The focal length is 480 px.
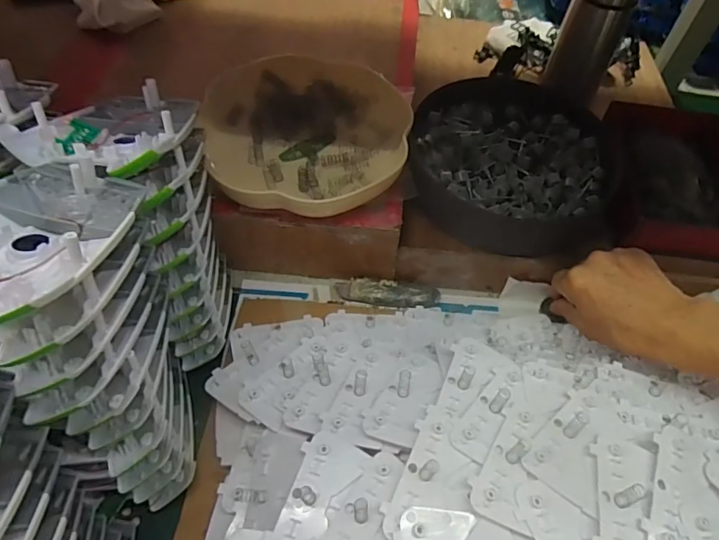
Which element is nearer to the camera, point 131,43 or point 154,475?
point 154,475

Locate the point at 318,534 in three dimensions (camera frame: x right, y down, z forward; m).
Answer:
(-0.024, 0.163, 0.303)

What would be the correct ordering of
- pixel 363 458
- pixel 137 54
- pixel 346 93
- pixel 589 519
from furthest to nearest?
pixel 137 54, pixel 346 93, pixel 363 458, pixel 589 519

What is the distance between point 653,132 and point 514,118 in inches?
5.87

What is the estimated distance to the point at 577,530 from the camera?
281 mm

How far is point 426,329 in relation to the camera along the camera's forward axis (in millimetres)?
456

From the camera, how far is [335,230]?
440mm

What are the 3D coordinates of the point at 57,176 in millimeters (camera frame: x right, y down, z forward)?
(-174, -55, 294)

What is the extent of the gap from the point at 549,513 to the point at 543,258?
0.235 m

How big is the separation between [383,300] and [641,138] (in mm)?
315

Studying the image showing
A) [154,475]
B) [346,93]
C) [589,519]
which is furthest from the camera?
[346,93]

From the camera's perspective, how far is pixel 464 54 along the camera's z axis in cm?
64.5

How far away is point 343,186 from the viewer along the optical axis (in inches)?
17.66

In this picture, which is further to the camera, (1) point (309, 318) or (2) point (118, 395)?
(1) point (309, 318)

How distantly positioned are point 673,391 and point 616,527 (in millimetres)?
130

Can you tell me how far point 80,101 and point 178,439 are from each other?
35.7 cm

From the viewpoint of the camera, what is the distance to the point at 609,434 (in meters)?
0.314

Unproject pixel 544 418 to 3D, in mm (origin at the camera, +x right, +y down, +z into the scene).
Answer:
(131, 104, 328)

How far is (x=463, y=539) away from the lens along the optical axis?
286mm

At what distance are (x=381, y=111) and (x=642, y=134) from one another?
0.892ft

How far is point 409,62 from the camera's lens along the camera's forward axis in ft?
1.900

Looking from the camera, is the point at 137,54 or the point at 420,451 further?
the point at 137,54

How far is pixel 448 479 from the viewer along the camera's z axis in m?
0.309
